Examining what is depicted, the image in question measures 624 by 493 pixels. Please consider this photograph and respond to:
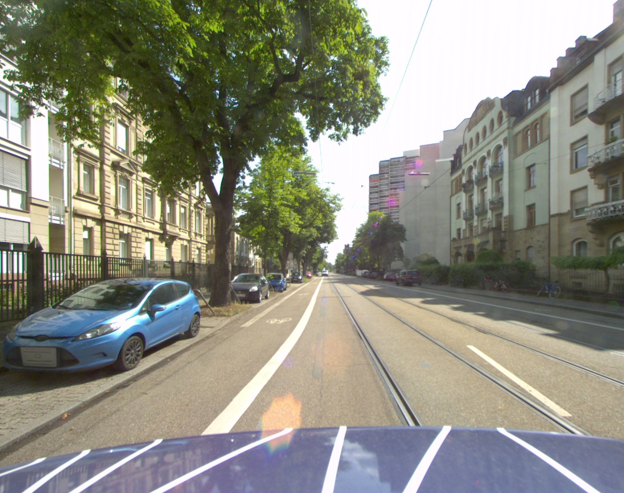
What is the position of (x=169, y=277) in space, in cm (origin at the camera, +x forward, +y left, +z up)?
(1691, 735, -171)

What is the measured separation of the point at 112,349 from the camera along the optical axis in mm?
4955

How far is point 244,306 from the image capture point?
13128 millimetres

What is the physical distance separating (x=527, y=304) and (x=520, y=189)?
18009 mm

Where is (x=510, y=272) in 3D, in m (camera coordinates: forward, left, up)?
(21.04, -14.61, -1.92)

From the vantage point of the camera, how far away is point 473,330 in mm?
7936

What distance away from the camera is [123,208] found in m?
23.6

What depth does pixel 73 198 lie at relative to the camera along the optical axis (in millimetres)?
18921

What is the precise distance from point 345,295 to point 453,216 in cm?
2977

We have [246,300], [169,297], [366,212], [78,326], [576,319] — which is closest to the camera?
[78,326]

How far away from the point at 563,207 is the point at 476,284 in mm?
8470

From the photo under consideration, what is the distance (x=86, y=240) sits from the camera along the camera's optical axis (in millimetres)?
20151

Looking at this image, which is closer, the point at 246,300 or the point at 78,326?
the point at 78,326

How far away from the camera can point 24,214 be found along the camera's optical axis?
15964 millimetres

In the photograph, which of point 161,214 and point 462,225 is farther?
point 462,225

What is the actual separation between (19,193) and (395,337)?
60.3 ft

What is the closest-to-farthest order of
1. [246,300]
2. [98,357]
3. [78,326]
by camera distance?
[98,357], [78,326], [246,300]

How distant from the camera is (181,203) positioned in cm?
3172

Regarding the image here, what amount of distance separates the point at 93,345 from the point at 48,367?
1.80ft

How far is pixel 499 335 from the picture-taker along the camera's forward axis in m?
7.20

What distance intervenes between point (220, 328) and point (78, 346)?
4.79 m

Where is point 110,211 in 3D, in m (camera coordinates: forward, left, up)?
(21.74, 12.84, 2.15)

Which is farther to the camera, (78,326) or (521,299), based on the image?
(521,299)
